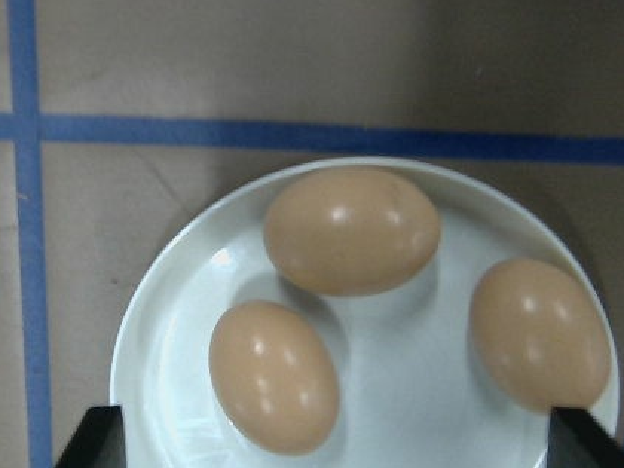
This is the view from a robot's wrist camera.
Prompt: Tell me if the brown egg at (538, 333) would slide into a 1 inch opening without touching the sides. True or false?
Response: False

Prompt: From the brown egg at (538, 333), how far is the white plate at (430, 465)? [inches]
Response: About 3.1 inches apart.

